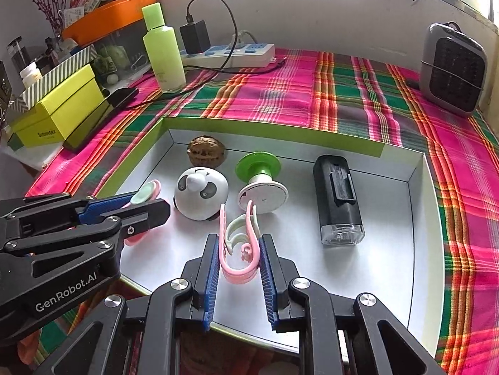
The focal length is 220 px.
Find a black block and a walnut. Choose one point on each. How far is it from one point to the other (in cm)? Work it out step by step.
Black block: pixel (337, 204), depth ≈ 12.8 cm
Walnut: pixel (206, 151), depth ≈ 17.9 cm
Offset in the image plane ≈ 9.7 cm
Depth offset = 17.9 − 12.8 = 5.1 cm
Distance = √(offset in the image plane² + depth offset²) = √(9.7² + 5.1²) = 11.0 cm
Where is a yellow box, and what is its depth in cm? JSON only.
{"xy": [59, 113], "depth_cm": 29.5}
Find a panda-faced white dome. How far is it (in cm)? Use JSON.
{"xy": [201, 192], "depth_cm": 15.6}
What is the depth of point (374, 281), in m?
0.110
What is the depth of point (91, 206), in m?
0.122
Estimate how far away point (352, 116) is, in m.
0.213
